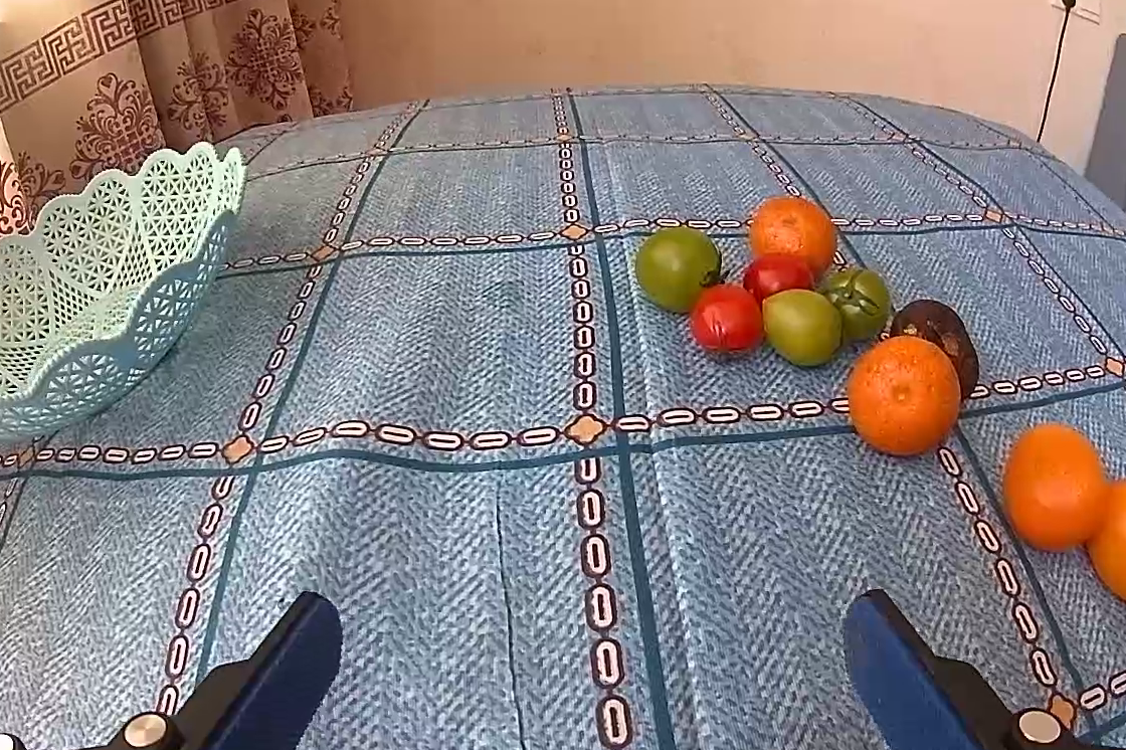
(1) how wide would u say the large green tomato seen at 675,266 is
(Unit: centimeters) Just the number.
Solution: 3.3
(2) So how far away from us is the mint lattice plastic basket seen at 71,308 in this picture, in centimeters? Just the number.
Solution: 26.0
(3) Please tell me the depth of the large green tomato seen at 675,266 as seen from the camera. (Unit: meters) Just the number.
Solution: 0.230
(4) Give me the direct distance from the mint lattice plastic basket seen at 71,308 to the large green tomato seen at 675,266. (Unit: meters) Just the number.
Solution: 0.332
